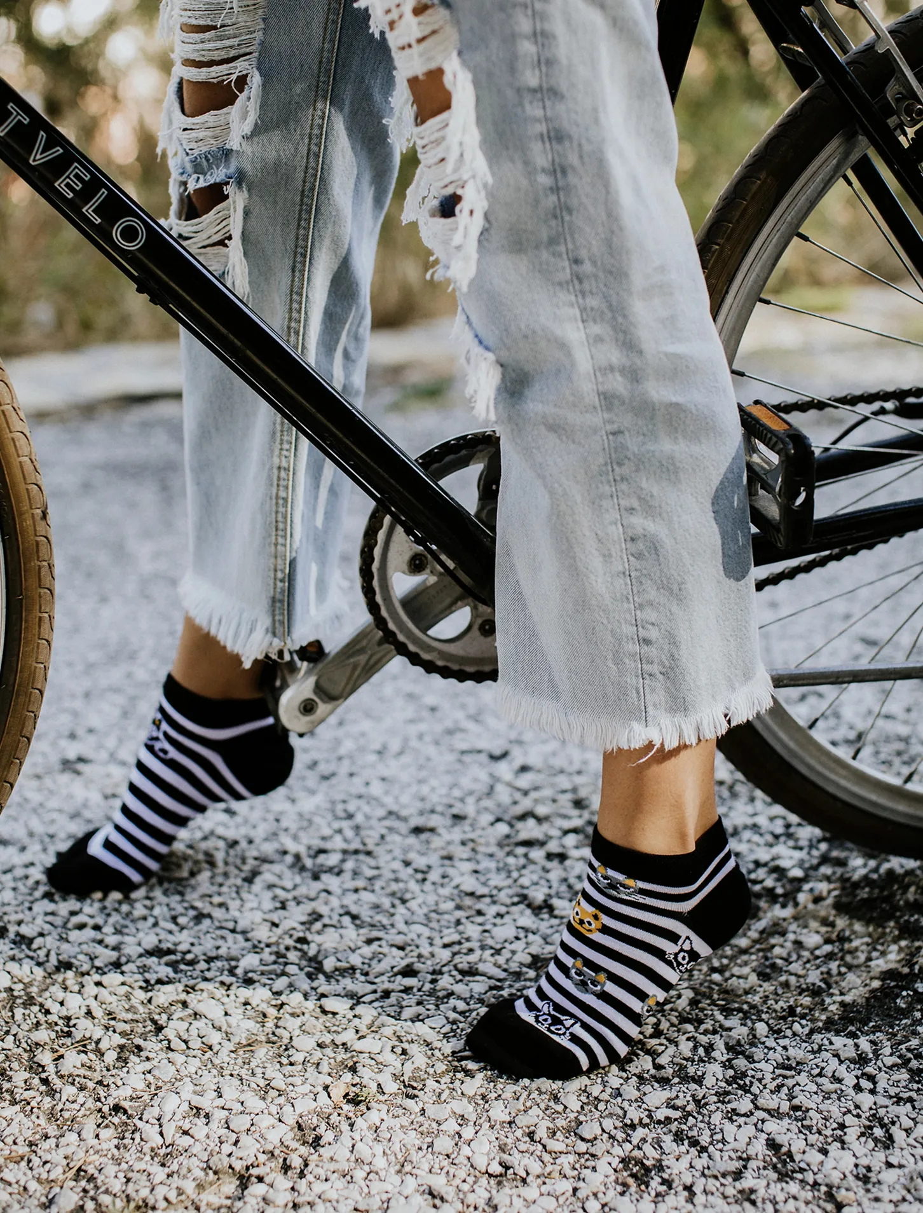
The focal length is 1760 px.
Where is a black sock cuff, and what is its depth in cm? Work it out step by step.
Pixel: (661, 863)
Opposite edges: (595, 861), (719, 854)
Size in the image = √((719 - 595)² + (861 - 854)²) = 124 px
Real size ≈ 8.9 cm
Distance = focal length · real size / size in the image = 1760 · 8.9 / 124 = 126.3 cm
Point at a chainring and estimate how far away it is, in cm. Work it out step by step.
Pixel: (432, 578)
Opposite edges: (427, 672), (449, 439)
Size in the image = √((449 - 427)² + (672 - 439)²) = 234 px
Real size ≈ 17.9 cm
Distance = focal length · real size / size in the image = 1760 · 17.9 / 234 = 134.6 cm
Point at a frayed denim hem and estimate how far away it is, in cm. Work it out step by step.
Pixel: (637, 730)
Opposite edges: (506, 718), (770, 706)
Size in the image = √((770 - 506)² + (718 - 706)²) = 264 px
Real size ≈ 18.0 cm
Distance = focal length · real size / size in the image = 1760 · 18.0 / 264 = 120.0 cm
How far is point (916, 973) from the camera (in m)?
1.355
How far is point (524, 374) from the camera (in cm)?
116.2
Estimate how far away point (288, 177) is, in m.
1.327
